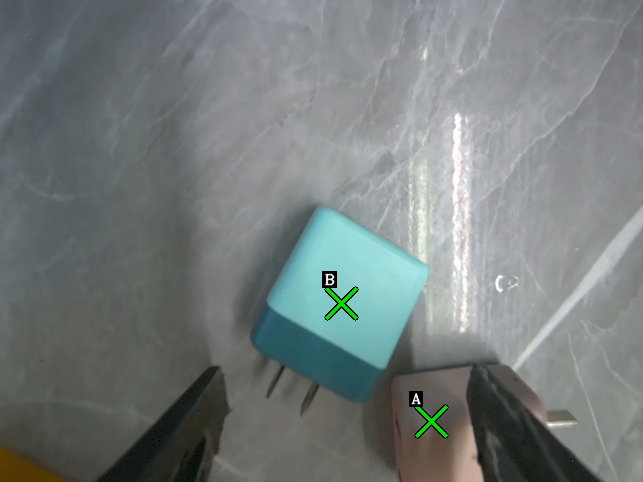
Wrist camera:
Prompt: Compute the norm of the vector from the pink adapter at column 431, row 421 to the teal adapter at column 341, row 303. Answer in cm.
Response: 4.5 cm

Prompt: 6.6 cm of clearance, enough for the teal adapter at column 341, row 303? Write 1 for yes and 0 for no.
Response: 1

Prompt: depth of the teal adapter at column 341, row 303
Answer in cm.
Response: 9.6 cm

